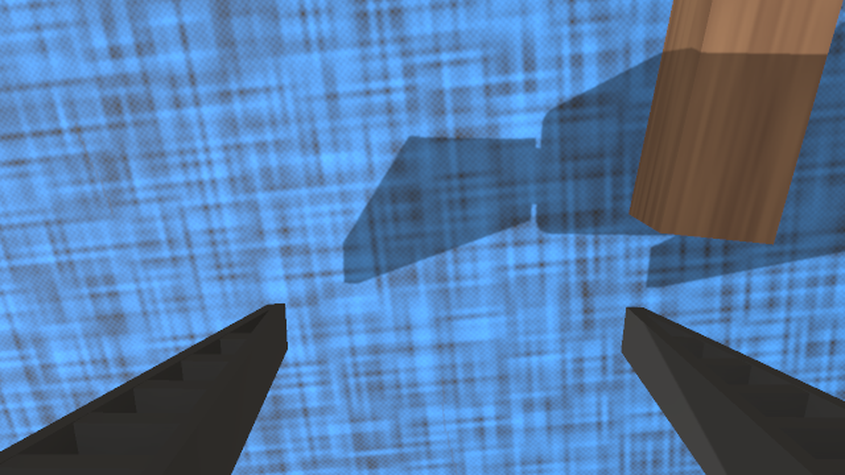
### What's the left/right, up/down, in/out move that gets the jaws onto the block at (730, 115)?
6.5 cm to the right; 5.2 cm up; 0.6 cm forward.

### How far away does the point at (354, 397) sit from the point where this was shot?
Around 17.4 cm.

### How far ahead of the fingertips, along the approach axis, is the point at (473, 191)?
Around 2.8 cm.

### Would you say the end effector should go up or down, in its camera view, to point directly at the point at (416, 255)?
Up.

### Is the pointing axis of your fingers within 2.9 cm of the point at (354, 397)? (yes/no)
No.

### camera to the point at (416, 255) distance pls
Around 16.2 cm.

